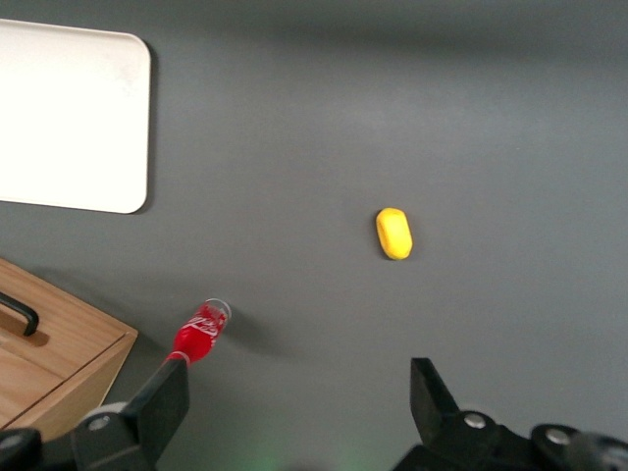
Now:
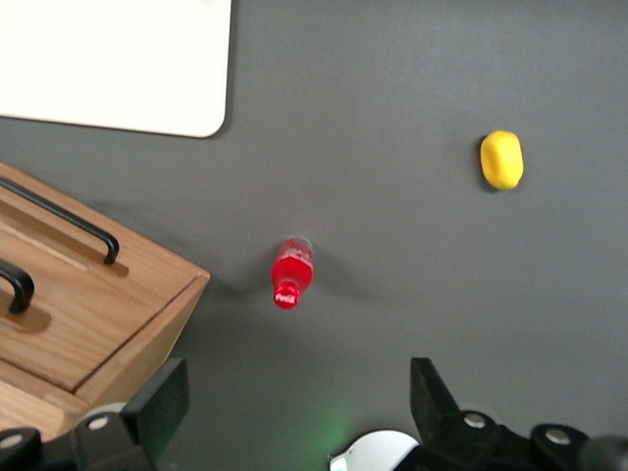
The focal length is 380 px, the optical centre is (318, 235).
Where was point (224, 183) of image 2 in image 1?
[148, 252]
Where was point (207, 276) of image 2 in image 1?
[135, 334]
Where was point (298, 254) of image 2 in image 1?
[200, 323]
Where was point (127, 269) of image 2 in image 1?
[47, 337]
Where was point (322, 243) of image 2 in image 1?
[237, 305]
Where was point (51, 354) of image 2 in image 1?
out of view
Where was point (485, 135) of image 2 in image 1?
[379, 210]
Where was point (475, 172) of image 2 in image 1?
[373, 242]
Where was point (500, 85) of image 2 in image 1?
[392, 166]
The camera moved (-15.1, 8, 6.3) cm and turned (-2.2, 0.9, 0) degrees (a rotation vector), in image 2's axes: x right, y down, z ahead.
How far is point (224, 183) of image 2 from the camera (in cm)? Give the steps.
Same point in image 1: (148, 252)
Lens distortion: small
Without the rotation = (148, 252) rotated by (2.2, -0.9, 0) degrees = (141, 237)
Shift in x = 141 − 224 = -83 px
Pixels from centre = 141 − 318 = -177 px
Depth = (focal length × move right − pixels from centre × move ahead) ÷ shift = (380 × (-15.1) − (-177) × 6.3) ÷ (-83) = (-5738 − (-1115.1)) ÷ (-83) = -4622.9 ÷ (-83) = 55.7 cm
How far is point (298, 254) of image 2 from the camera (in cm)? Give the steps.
Same point in image 1: (200, 323)
Lens distortion: small
Without the rotation = (200, 323) rotated by (2.2, -0.9, 0) degrees = (194, 308)
Shift in x = 194 − 298 = -104 px
Pixels from centre = 194 − 318 = -124 px
Depth = (focal length × move right − pixels from centre × move ahead) ÷ shift = (380 × (-15.1) − (-124) × 6.3) ÷ (-104) = (-5738 − (-781.2)) ÷ (-104) = -4956.8 ÷ (-104) = 47.7 cm
